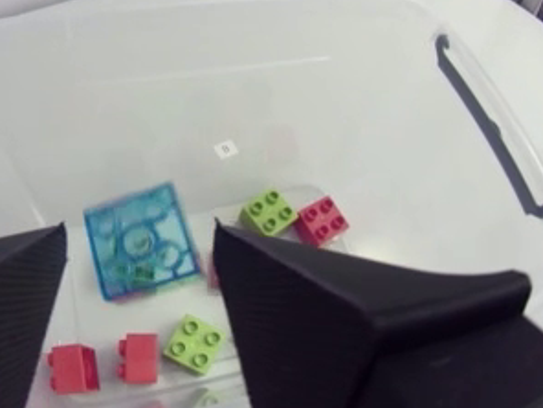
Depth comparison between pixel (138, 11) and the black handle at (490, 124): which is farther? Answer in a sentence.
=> Of pixel (138, 11) and the black handle at (490, 124), the camera is farther from the black handle at (490, 124).
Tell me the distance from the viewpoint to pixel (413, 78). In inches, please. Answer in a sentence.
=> Along the camera's viewing axis, pixel (413, 78) is 10 in out.
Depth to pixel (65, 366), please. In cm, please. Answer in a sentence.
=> Pixel (65, 366) lies at roughly 22 cm from the camera.
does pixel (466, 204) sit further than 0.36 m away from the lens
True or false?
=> False.
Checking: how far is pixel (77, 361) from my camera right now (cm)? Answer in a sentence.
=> In this image, the depth of pixel (77, 361) is roughly 22 cm.
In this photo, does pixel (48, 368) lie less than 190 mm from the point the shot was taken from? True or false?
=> False.
